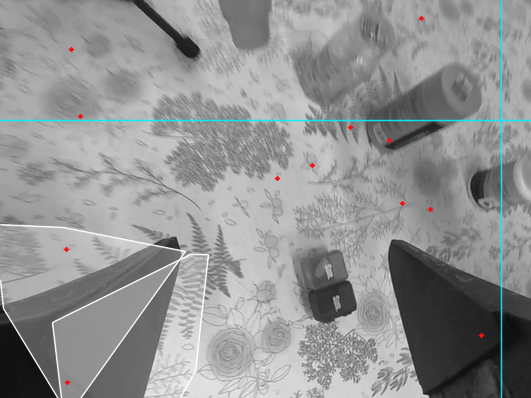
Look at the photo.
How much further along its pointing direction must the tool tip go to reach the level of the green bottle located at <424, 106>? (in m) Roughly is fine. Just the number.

0.19

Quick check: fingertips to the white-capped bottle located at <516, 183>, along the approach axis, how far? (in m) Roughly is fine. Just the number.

0.18

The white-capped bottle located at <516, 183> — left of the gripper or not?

no

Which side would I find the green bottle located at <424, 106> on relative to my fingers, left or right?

right

